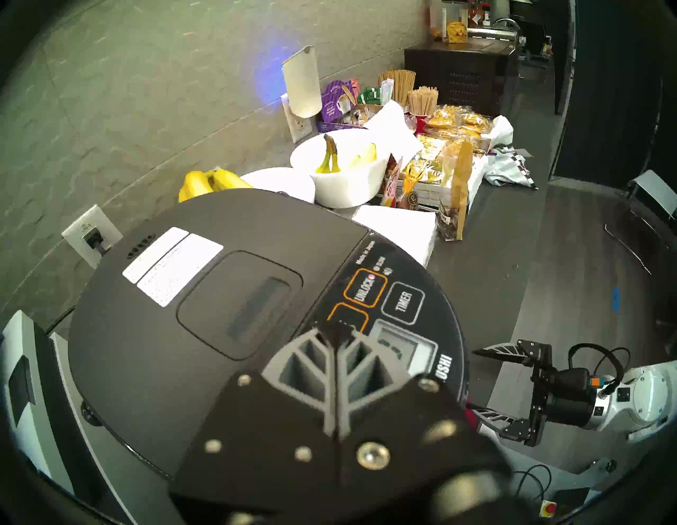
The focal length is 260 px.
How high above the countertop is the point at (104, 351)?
Roughly 33.8 cm.
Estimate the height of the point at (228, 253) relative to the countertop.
Roughly 34.2 cm.
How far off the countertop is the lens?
Roughly 44.7 cm.
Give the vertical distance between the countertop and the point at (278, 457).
Roughly 38.2 cm.
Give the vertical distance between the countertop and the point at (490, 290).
Roughly 0.0 cm.
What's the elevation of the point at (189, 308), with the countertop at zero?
Roughly 34.1 cm.
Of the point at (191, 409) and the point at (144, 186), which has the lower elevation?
The point at (144, 186).
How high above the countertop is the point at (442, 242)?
Roughly 0.0 cm.
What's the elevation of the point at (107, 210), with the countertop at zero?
Roughly 29.4 cm.
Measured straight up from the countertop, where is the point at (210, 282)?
Roughly 34.2 cm.
